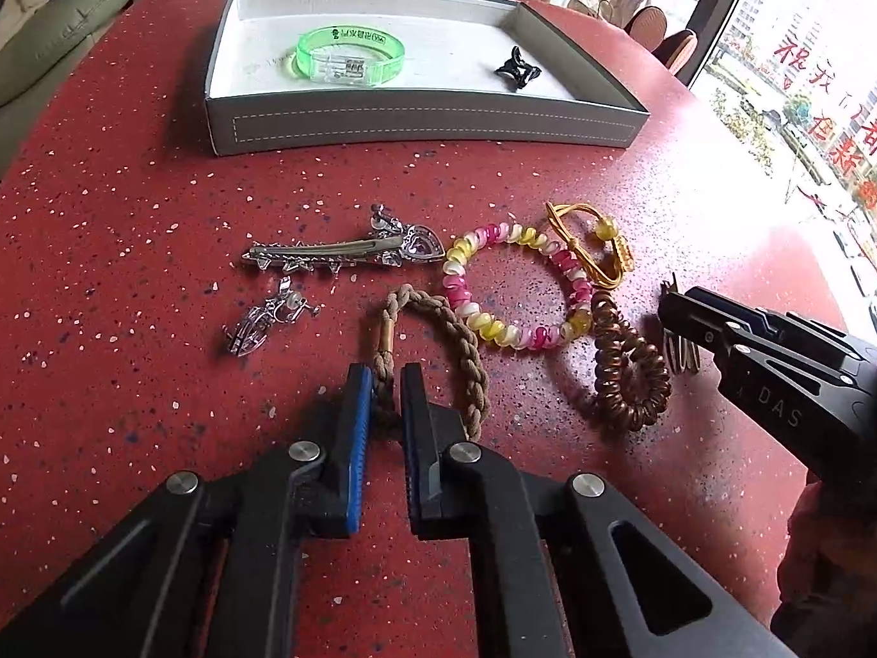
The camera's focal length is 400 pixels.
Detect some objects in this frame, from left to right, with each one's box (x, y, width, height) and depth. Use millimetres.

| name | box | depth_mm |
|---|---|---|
| silver hair clip | [226, 276, 95, 81] | 135 |
| silver hair clip | [241, 204, 204, 71] | 160 |
| green plastic wristband | [294, 25, 111, 61] | 218 |
| brown braided hair tie | [372, 284, 117, 157] | 150 |
| colorful beaded bracelet | [442, 223, 151, 128] | 151 |
| black claw clip | [494, 45, 48, 45] | 263 |
| yellow hair tie | [545, 202, 89, 88] | 184 |
| brown spiral hair tie | [591, 290, 80, 141] | 131 |

